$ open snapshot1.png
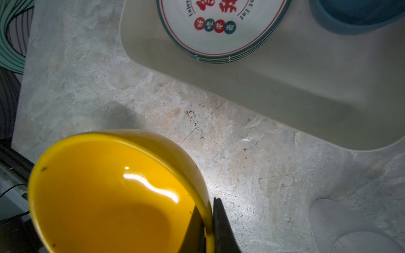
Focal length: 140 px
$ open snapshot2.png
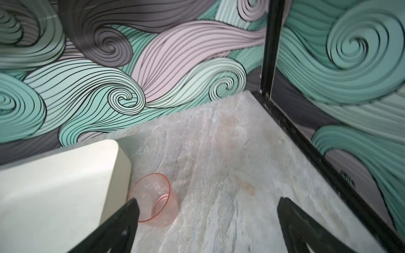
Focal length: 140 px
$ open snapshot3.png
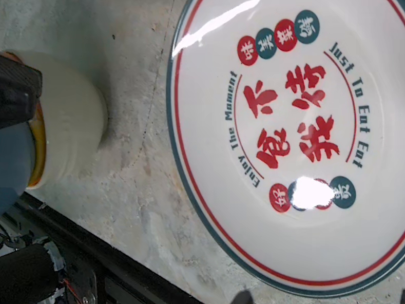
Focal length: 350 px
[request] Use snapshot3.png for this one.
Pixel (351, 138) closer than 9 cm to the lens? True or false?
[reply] False.
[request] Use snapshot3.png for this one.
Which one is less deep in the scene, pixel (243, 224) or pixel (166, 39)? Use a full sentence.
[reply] Checking pixel (243, 224) against pixel (166, 39), the one with less depth is pixel (243, 224).
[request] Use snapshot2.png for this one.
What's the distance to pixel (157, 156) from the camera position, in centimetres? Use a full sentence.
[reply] From where the picture was taken, pixel (157, 156) is about 38.9 cm away.
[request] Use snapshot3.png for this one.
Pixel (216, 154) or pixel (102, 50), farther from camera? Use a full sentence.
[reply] Of pixel (216, 154) and pixel (102, 50), the camera is farther from pixel (102, 50).
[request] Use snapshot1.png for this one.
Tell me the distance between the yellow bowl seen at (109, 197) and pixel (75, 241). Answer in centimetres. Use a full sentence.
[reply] Between the yellow bowl seen at (109, 197) and pixel (75, 241), the distance is 2.9 cm.
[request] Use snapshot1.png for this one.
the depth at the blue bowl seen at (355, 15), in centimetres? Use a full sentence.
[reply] The blue bowl seen at (355, 15) appears at a camera distance of 19.7 cm.
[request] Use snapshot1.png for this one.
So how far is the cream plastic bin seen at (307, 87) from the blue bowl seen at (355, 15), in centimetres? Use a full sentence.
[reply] From the cream plastic bin seen at (307, 87) to the blue bowl seen at (355, 15) it is 10.7 cm.
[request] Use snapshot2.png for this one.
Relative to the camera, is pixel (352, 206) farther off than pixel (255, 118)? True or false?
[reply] False.
